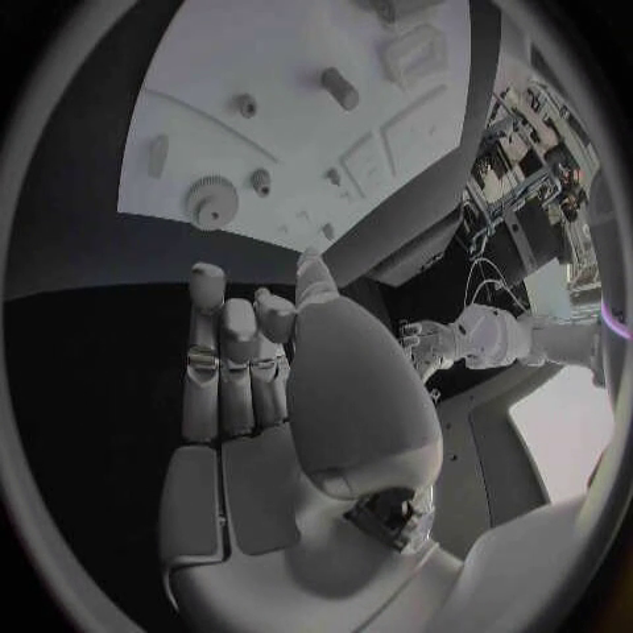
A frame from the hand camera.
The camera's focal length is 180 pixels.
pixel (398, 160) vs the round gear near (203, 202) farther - pixel (398, 160)
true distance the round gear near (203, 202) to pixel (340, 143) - 166 millimeters
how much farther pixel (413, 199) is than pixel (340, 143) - 202 millimeters
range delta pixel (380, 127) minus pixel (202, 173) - 32 millimeters
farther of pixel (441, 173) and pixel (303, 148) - pixel (441, 173)
